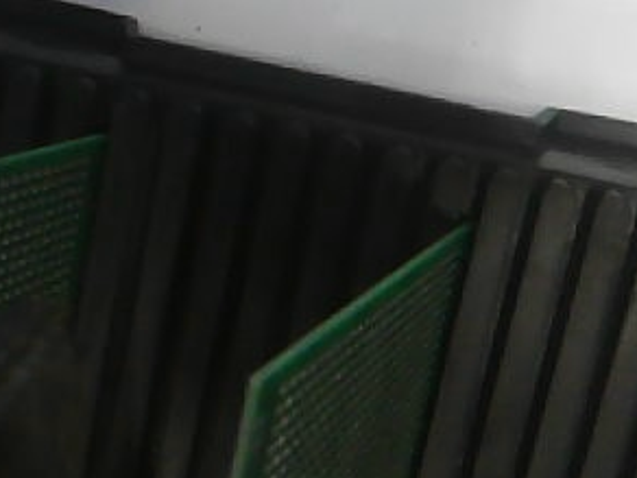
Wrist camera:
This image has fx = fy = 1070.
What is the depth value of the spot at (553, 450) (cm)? around 19.5 centimetres
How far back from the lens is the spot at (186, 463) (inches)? around 8.0 inches
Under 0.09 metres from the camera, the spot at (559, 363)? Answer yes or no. no
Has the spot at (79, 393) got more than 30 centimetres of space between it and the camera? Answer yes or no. no
